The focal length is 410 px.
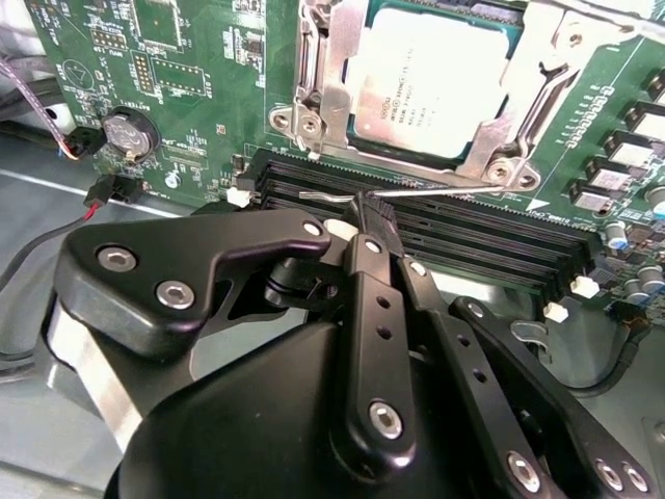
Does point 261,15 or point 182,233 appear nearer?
point 182,233

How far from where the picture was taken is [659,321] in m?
0.191

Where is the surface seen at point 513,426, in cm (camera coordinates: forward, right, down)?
(7.6, 3.4, 3.3)

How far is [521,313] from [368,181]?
0.332 ft

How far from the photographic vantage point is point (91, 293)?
69 millimetres

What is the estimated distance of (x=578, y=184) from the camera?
145mm

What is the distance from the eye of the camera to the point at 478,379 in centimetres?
8.7

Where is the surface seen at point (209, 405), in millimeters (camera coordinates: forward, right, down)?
(62, -18, 24)

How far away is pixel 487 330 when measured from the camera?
0.362 ft

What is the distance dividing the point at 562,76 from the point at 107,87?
0.164 meters

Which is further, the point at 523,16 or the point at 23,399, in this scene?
the point at 23,399

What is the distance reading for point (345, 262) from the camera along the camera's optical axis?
4.59 inches

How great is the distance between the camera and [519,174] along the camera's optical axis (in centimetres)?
14.8

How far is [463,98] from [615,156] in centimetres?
5.2

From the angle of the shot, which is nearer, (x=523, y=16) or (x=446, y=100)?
(x=523, y=16)

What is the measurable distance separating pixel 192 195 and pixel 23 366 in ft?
0.319

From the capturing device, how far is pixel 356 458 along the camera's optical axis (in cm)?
6.2

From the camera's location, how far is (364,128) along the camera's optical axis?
14.2 cm

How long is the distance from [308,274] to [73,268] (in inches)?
2.30

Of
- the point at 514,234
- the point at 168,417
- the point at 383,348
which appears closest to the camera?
the point at 168,417

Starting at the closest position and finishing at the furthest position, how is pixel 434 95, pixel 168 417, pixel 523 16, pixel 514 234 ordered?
pixel 168 417
pixel 523 16
pixel 434 95
pixel 514 234

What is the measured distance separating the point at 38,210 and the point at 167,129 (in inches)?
3.32

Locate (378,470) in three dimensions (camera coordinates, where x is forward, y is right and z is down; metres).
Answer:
(0.061, 0.007, 0.034)
